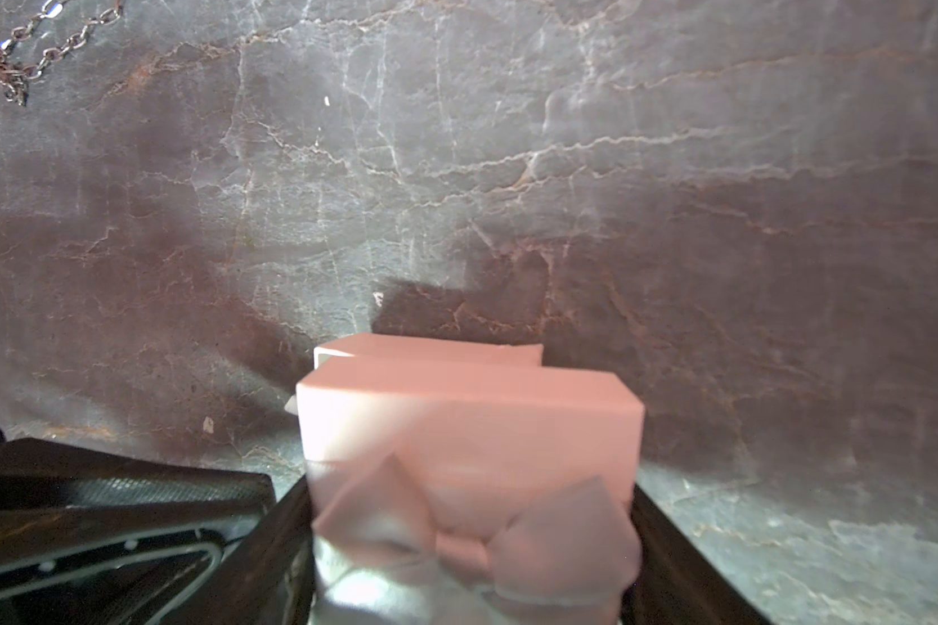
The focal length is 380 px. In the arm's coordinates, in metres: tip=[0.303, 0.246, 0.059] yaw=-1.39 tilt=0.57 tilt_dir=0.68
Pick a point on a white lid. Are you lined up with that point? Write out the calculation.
White lid: pixel (469, 416)
Going straight down, the gripper lands at: (460, 496)
Offset right in the picture ≈ 0.006 m
Offset up in the picture ≈ 0.024 m
Picture right, in the arm's axes = (cos(yaw), sin(yaw)) = (cos(-1.39), sin(-1.39)) = (0.180, -0.984)
Picture up, in the arm's axes = (-sin(yaw), cos(yaw)) = (0.984, 0.180)
Move = offset right × picture right + offset up × picture up = 0.006 × (0.180, -0.984) + 0.024 × (0.984, 0.180) = (0.025, -0.002) m
Goal = tip + move = (0.303, 0.246) + (0.025, -0.002) = (0.328, 0.244) m
Distance to move = √(0.025² + (-0.002)²) = 0.025 m
Lined up (within 0.02 m)? 0.025 ≥ 0.02, so no
